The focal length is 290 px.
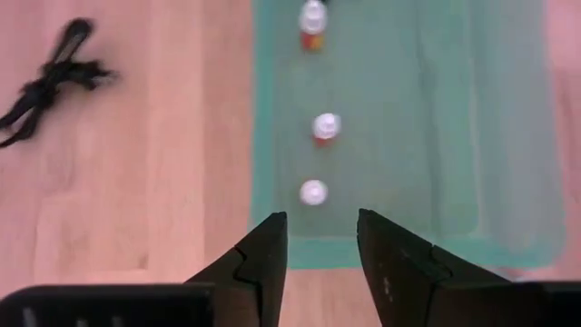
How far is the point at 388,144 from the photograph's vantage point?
260 millimetres

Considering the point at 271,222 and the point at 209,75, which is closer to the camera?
the point at 271,222

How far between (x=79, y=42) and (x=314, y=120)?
0.216m

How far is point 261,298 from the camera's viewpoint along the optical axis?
0.206ft

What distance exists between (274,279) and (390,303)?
0.104 feet

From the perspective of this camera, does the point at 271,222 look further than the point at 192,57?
No

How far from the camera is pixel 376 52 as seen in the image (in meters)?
0.272

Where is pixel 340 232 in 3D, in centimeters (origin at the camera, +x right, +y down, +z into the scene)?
(4.0, 5.6, 24.8)

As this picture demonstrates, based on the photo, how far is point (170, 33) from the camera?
10.90 inches

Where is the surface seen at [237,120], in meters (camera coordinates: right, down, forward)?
(-0.050, -0.041, 0.265)

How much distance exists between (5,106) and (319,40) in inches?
11.64

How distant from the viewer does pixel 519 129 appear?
25.1 cm

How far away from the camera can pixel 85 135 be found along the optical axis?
0.265 metres

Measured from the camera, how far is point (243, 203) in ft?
0.840

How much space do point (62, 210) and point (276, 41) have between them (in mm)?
245

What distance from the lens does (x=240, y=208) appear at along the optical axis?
25.6cm
